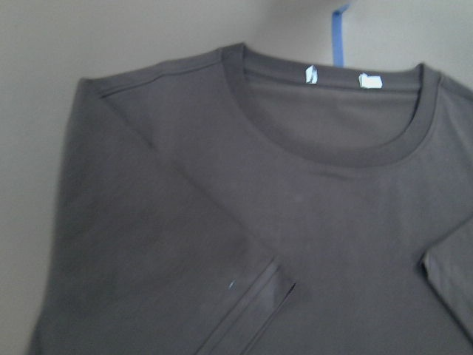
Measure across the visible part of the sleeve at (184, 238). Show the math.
True span ≈ 15.7 cm
Edge pixels: (56, 215), (275, 255)
Span in pixels = √((275 - 56)² + (255 - 215)²) = 223 px
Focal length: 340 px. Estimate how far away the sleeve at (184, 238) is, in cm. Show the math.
Depth = focal length × true span / span in pixels = 340 × 15.7 / 223 = 23.9 cm
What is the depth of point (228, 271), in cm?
24.1
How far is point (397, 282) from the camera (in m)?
0.25
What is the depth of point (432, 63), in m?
0.33
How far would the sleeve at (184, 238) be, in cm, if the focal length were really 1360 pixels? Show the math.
Depth = focal length × true span / span in pixels = 1360 × 15.7 / 223 = 95.7 cm
